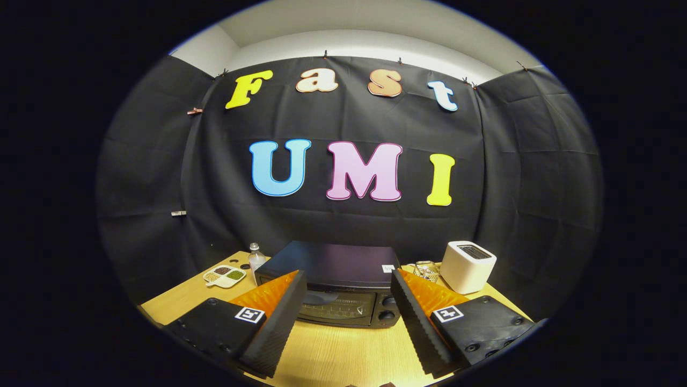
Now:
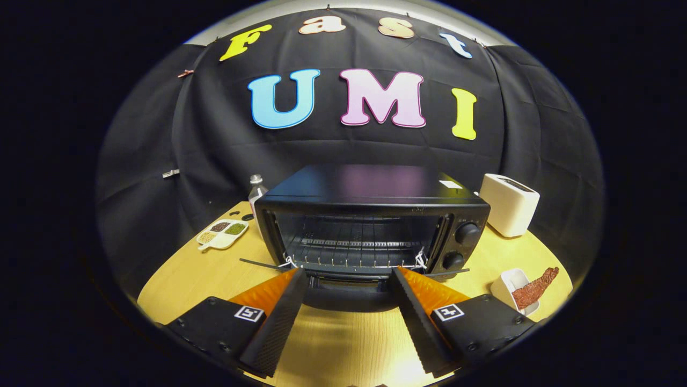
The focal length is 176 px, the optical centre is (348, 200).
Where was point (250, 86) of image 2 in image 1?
[251, 148]
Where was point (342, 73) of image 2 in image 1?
[330, 146]
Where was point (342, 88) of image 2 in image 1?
[329, 162]
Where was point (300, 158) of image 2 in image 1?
[291, 223]
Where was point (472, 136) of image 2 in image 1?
[447, 202]
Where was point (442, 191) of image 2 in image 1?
[375, 275]
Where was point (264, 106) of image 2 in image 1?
[262, 172]
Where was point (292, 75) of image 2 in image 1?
[287, 144]
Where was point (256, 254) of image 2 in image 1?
hidden
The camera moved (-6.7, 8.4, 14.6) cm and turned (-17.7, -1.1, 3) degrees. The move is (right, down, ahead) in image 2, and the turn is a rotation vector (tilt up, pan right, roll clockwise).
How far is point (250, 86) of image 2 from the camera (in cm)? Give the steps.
Same point in image 1: (251, 148)
Lens distortion: too large to triangulate
Estimated depth ≈ 51.8 cm
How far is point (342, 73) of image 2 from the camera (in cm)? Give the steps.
Same point in image 1: (330, 146)
Lens distortion: too large to triangulate
Estimated depth ≈ 54.1 cm
